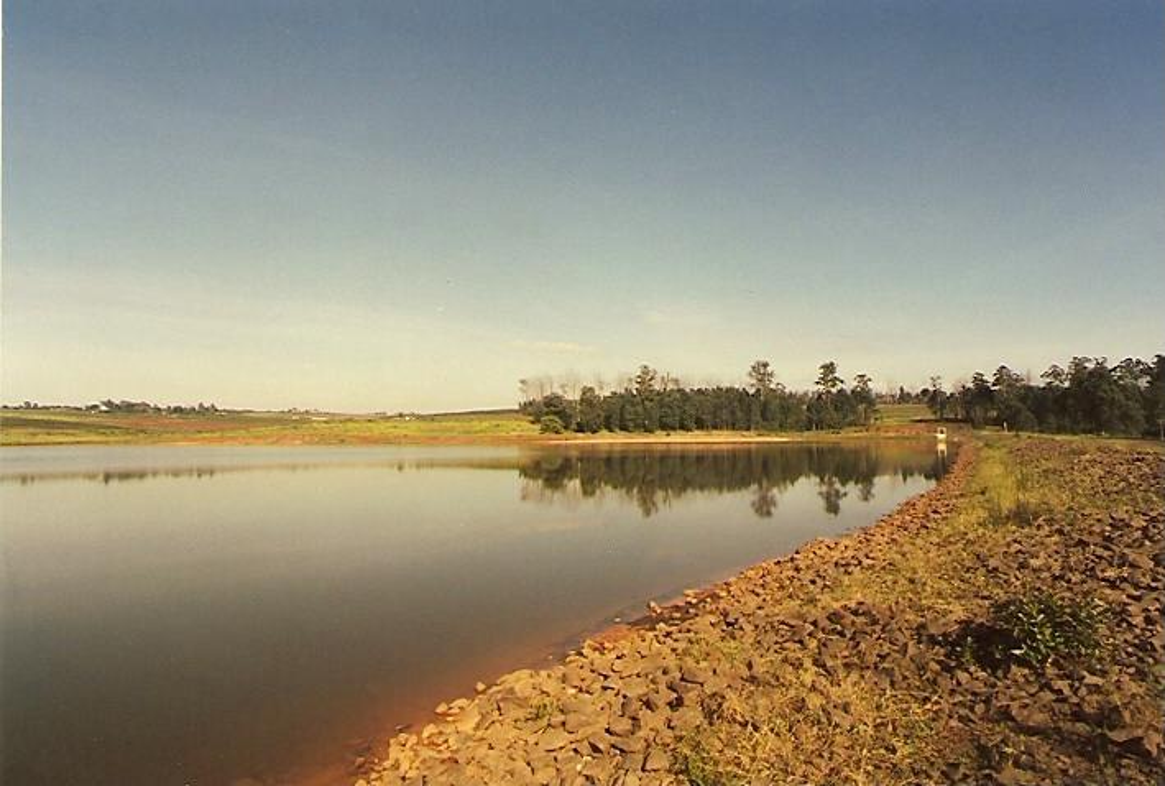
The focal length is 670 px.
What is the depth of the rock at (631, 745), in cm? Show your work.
Edge pixels: (611, 744), (646, 744)
True size ~ 38.1 cm
Size in the image = 646 - 611 = 35 px
Distance from the camera = focal length * true size / size in the image = 670 * 38.1 / 35 = 729.3 cm
